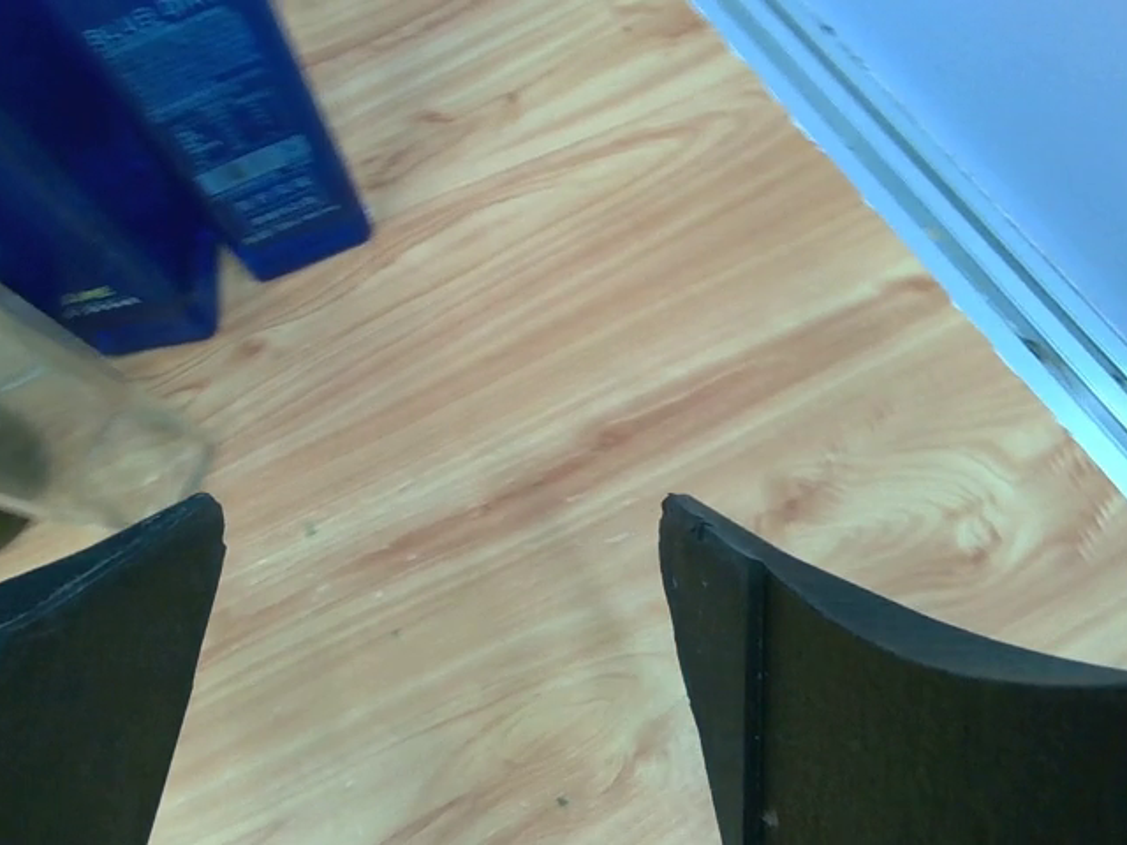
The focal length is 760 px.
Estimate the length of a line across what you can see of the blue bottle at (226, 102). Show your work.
True size: about 5.5 cm
Endpoints: (166, 149), (293, 53)
Apparent size = sqrt((293 - 166)^2 + (149 - 53)^2) = 159 px
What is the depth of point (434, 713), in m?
0.271
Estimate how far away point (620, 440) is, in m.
0.296
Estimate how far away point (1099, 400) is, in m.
0.300
